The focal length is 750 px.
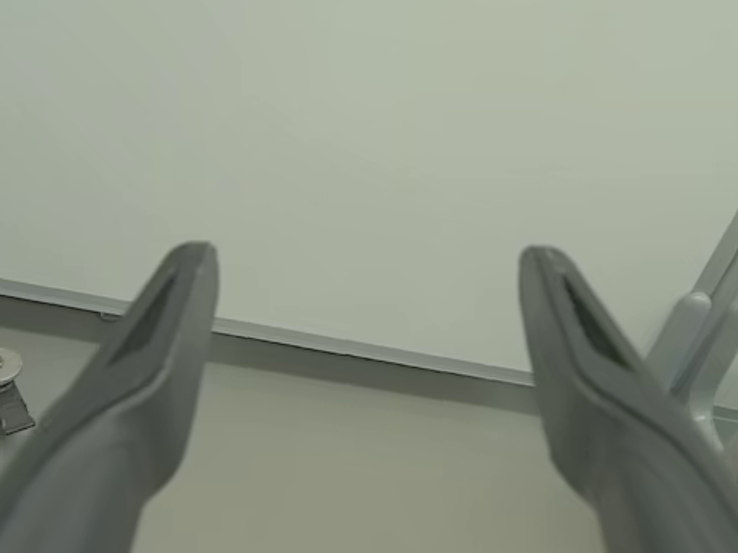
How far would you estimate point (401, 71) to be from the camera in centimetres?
70.6

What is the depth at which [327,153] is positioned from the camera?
2.437ft

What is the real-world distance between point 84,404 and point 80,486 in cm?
1.1

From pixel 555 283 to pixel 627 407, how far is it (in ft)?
0.076

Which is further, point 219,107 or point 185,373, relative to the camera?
point 219,107

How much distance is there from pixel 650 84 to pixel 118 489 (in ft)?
2.508

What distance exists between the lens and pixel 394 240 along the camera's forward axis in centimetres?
80.5

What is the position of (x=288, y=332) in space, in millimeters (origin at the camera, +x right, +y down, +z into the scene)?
(-91, 63, 855)

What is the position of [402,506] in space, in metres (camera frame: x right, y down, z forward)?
(0.035, 0.238, 0.795)

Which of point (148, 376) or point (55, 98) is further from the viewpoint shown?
point (55, 98)

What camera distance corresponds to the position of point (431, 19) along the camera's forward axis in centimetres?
68.2

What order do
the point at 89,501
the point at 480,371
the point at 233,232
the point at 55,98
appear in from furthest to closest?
1. the point at 480,371
2. the point at 233,232
3. the point at 55,98
4. the point at 89,501

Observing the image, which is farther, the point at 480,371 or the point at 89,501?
the point at 480,371

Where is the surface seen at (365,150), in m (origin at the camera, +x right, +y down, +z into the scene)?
(-0.002, -0.127, 0.746)

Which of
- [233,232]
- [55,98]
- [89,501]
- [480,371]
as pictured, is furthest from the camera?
[480,371]

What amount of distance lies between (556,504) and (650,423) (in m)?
0.838

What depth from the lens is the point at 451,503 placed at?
2.684ft

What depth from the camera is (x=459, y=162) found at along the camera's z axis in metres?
0.763

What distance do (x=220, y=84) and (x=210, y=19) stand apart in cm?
6.2

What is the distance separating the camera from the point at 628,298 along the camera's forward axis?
0.879 meters

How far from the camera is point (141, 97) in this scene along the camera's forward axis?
0.689 m

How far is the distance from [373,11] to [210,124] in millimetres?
188

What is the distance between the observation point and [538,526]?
82.9 cm
